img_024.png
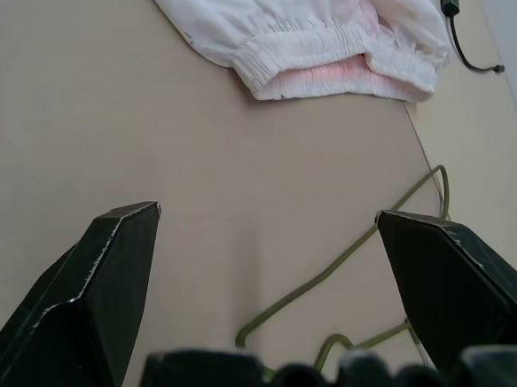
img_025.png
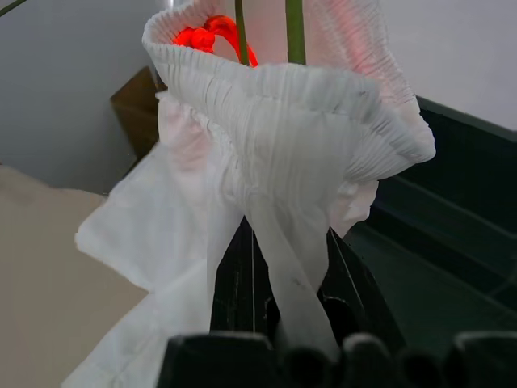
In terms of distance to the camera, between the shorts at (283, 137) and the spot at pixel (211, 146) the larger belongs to the spot at pixel (211, 146).
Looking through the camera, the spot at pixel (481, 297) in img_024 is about 63 mm away.
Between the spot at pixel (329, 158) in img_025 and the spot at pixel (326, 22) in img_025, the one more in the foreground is the spot at pixel (329, 158) in img_025.
